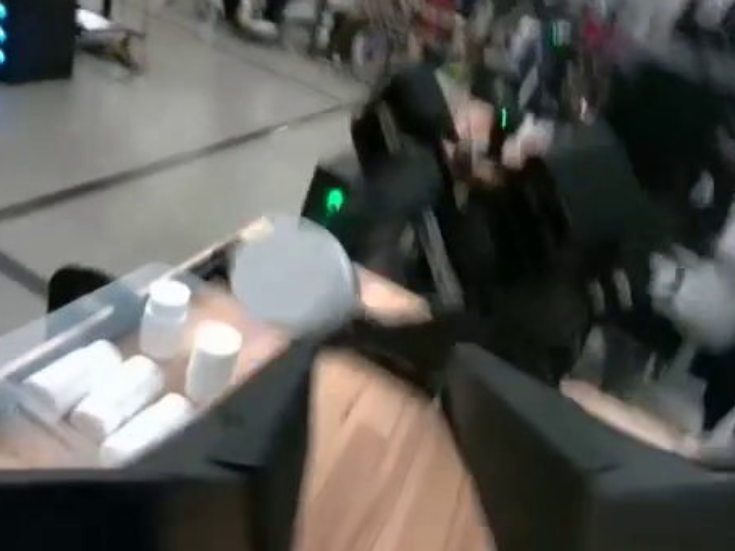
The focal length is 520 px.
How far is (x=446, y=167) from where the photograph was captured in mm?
238

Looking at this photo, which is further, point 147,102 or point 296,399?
point 147,102

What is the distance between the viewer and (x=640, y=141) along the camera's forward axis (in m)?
0.24

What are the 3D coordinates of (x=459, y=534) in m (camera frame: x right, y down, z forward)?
(0.084, 0.237, 0.481)

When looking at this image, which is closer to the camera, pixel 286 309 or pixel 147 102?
pixel 286 309

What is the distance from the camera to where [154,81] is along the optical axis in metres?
4.02

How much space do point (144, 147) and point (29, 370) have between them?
299.0 centimetres

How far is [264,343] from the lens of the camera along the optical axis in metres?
0.59

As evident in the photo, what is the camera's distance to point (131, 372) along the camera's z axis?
44.1 centimetres

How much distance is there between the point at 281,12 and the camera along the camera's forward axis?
5.42 metres

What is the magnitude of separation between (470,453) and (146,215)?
2624mm

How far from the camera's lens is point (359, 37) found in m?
5.31

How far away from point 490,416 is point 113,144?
3.31m

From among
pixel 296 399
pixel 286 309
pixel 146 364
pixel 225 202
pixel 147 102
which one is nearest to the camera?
pixel 296 399

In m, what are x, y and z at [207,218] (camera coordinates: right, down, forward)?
(-0.820, -0.289, 2.642)

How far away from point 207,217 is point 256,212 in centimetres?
31.0

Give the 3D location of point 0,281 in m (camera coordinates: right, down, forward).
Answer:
(-1.282, 0.022, 1.753)

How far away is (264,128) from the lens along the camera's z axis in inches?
160.24

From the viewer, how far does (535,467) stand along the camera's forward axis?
0.07 m

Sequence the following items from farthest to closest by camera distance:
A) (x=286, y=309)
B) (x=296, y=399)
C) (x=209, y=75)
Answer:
(x=209, y=75), (x=286, y=309), (x=296, y=399)

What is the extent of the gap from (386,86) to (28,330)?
334 millimetres

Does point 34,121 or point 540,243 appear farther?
point 34,121

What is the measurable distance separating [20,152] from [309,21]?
12.260 ft
